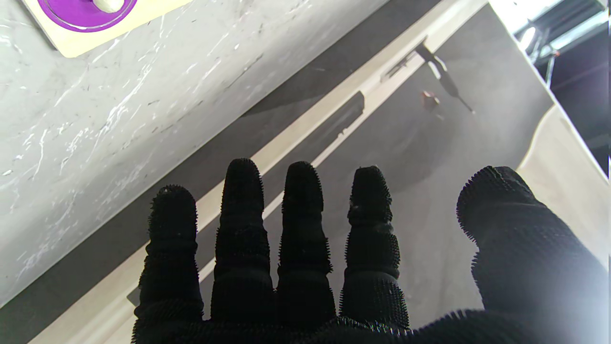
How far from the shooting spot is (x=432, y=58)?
2.503 ft

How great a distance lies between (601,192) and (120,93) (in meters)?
1.47

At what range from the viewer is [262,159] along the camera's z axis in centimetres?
49.5

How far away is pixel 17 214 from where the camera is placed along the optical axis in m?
0.21

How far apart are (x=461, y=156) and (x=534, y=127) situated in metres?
0.40

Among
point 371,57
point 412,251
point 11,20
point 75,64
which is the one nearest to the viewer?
point 11,20

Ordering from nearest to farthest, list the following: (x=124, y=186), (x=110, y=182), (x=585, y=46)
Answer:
1. (x=110, y=182)
2. (x=124, y=186)
3. (x=585, y=46)

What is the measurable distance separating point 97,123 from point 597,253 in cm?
134.6

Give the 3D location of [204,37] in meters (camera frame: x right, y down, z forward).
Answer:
(-0.084, -0.119, 0.225)

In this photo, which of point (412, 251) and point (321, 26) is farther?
point (412, 251)

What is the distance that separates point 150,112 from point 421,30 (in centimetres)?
81.6

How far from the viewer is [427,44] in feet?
2.53

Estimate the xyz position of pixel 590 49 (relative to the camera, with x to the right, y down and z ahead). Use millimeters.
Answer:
(3467, -1506, 3046)

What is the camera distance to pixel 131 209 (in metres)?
0.39

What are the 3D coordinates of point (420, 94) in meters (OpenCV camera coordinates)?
(0.323, -0.219, 0.707)

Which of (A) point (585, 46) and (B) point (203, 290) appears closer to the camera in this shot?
(B) point (203, 290)

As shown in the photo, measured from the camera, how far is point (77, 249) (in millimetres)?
357

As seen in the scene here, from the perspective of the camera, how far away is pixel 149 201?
0.41m

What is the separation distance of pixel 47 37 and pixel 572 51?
4921 mm

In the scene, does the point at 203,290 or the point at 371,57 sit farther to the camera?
the point at 371,57

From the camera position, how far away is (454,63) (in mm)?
794

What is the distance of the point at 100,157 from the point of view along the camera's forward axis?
242mm

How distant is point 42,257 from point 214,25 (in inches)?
13.19
